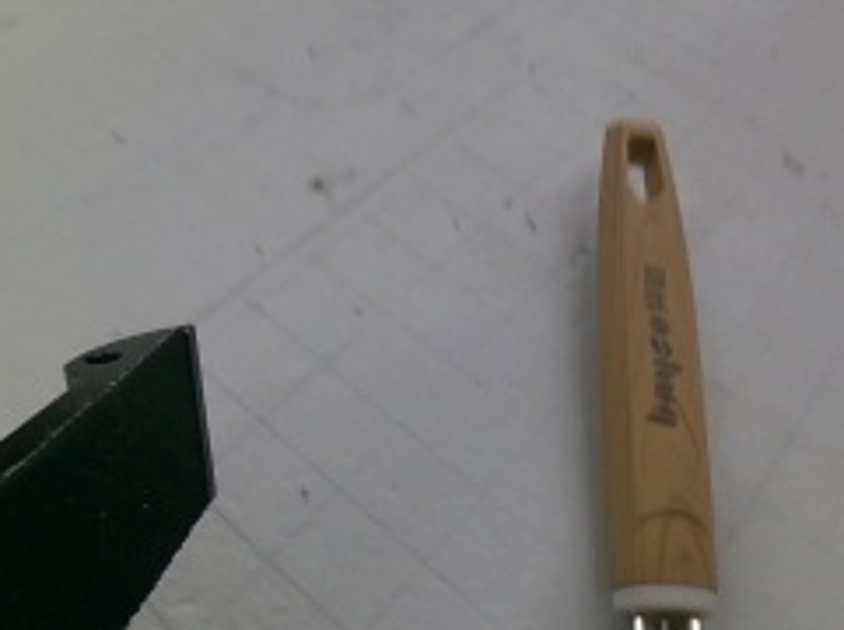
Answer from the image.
Camera distance of the wooden handle at (660, 565) (centimeters)?
14.4 cm.

Not the length, the width: how wide is the wooden handle at (660, 565) (centimeters)?
2.1 cm.

